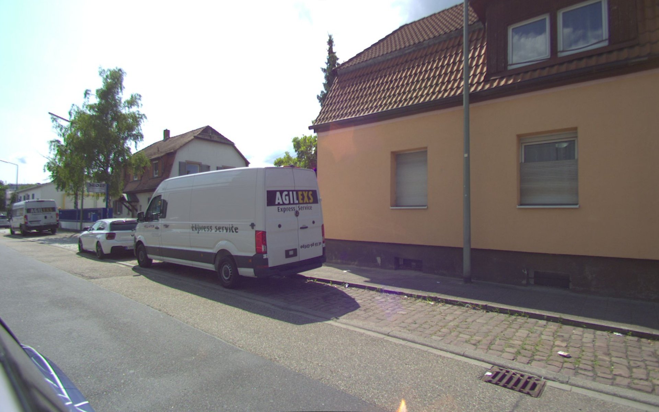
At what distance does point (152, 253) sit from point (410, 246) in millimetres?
7135

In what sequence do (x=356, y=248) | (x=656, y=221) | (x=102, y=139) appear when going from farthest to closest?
1. (x=102, y=139)
2. (x=356, y=248)
3. (x=656, y=221)

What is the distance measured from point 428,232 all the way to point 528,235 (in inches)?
82.4

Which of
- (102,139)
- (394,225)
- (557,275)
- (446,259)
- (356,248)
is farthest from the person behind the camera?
(102,139)

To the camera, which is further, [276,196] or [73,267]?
[73,267]

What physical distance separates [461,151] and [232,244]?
5418 millimetres

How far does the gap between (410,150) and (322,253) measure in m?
3.38

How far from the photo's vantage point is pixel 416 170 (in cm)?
877

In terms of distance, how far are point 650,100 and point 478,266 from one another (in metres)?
4.06

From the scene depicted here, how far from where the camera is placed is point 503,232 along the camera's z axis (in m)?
7.14

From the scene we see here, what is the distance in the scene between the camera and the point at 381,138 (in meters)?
9.15

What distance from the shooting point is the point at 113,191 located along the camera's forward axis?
1045 inches

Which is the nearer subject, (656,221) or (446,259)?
(656,221)

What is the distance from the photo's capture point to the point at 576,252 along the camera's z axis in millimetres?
6348

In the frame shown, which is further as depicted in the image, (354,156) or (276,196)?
(354,156)

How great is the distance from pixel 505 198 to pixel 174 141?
34774mm

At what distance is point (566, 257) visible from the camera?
21.2ft

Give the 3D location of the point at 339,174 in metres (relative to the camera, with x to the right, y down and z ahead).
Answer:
(0.45, -0.87, 10.06)

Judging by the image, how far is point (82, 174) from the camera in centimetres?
2661

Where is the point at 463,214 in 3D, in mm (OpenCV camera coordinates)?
(3127, 204, 7680)

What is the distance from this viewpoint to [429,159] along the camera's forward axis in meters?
8.57

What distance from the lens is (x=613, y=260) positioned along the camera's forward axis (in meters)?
6.01

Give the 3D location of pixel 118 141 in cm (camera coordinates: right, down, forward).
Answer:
(-1612, -484, 2681)
